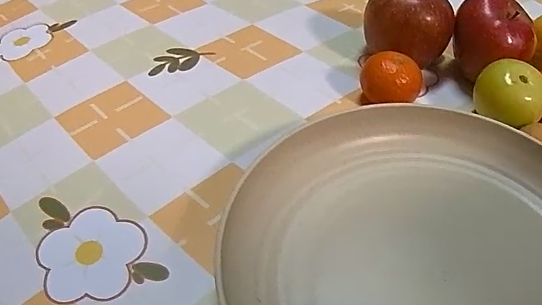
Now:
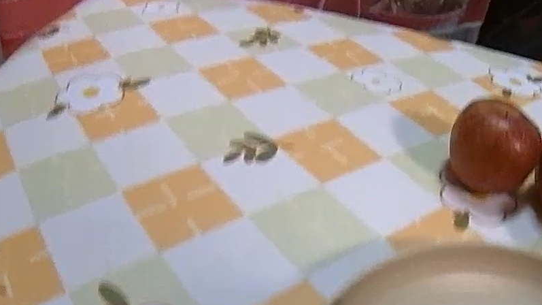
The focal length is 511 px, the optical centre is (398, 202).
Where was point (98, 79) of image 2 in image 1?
[27, 29]
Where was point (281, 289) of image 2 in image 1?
[209, 174]
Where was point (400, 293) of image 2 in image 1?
[320, 157]
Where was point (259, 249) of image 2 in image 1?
[186, 143]
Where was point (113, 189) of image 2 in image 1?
[47, 117]
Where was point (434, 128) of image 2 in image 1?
[351, 21]
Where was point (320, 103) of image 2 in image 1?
[239, 13]
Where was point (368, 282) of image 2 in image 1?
[286, 147]
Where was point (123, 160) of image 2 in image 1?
[55, 90]
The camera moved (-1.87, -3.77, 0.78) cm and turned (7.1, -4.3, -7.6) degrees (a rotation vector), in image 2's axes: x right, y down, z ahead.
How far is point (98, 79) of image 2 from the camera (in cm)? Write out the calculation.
Match in image 1: (27, 29)
Lens distortion: too large to triangulate
Depth by eye ≈ 33.7 cm
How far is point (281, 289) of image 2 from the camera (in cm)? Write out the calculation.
Match in image 1: (209, 174)
Lens distortion: too large to triangulate
Depth by eye ≈ 24.7 cm
